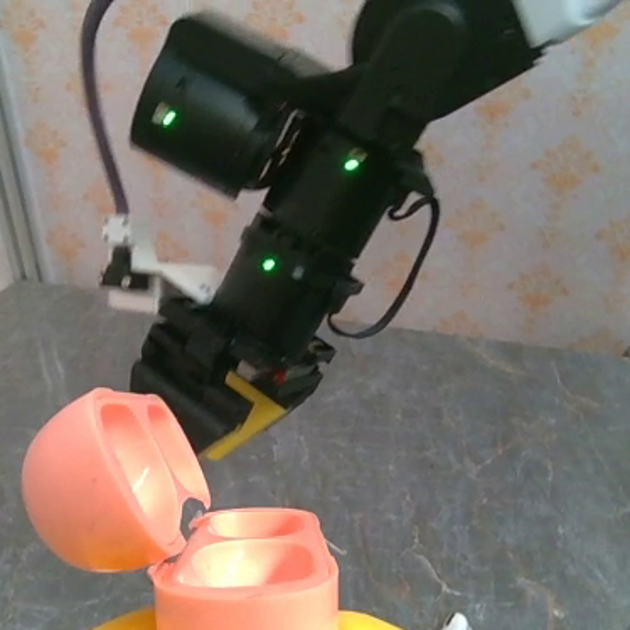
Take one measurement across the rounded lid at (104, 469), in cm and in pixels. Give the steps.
True size ≈ 1.9 cm
Edge pixels: (71, 403), (151, 563)
Size in pixels = sqrt((151 - 71)^2 + (563 - 403)^2) = 179 px
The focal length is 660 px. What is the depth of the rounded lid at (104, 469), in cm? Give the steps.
Depth = focal length * true size / size in pixels = 660 * 1.9 / 179 = 7.0 cm
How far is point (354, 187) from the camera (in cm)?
30.1
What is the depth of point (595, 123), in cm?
58.3
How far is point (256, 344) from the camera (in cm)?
33.0
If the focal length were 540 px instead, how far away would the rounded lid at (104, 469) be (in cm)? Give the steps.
Depth = focal length * true size / size in pixels = 540 * 1.9 / 179 = 5.7 cm
